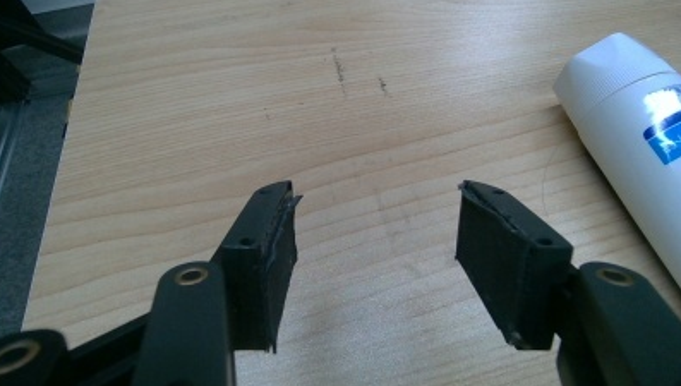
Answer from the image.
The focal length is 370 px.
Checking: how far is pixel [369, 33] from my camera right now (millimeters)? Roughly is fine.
223
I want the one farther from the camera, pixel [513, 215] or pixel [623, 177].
pixel [623, 177]
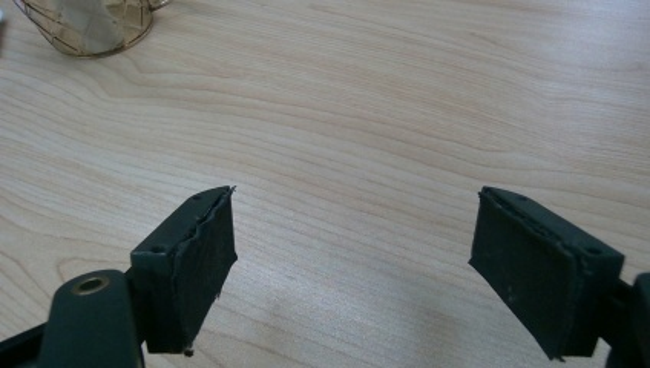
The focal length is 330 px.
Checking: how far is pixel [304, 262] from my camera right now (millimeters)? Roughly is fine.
138
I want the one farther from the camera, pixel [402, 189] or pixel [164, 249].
pixel [402, 189]
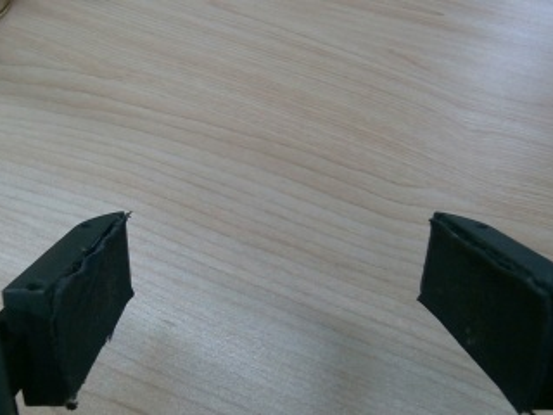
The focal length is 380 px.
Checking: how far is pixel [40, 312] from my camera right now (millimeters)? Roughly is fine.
59
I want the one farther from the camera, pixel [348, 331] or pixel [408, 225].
pixel [408, 225]
